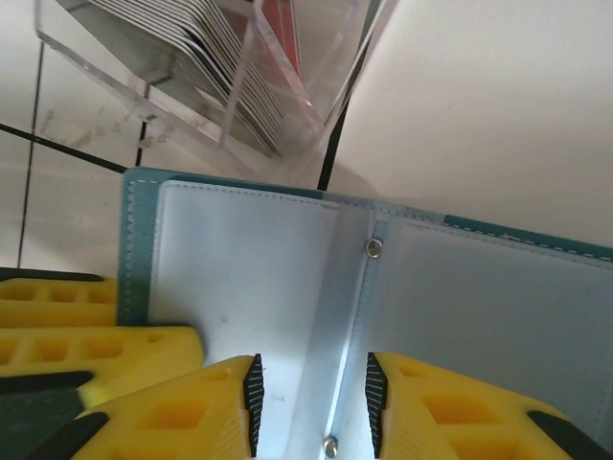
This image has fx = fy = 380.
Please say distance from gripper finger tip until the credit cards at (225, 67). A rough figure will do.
8 cm

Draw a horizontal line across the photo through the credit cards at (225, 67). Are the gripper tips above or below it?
below

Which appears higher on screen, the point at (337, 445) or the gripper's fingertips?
the gripper's fingertips

